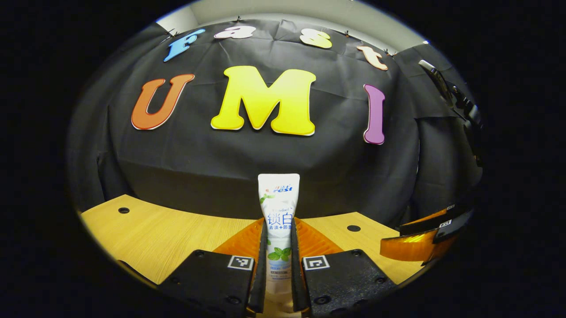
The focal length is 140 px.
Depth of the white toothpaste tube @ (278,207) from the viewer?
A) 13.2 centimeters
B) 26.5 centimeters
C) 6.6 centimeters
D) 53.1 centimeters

A

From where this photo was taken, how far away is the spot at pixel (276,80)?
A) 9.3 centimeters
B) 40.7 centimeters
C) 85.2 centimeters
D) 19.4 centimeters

B

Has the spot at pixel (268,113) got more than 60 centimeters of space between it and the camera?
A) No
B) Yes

A

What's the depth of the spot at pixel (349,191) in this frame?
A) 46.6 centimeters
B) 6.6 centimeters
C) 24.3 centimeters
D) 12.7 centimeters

A

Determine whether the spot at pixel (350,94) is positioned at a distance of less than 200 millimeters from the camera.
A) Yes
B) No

B

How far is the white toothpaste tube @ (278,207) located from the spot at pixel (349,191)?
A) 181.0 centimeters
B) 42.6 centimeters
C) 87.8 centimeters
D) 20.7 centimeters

B

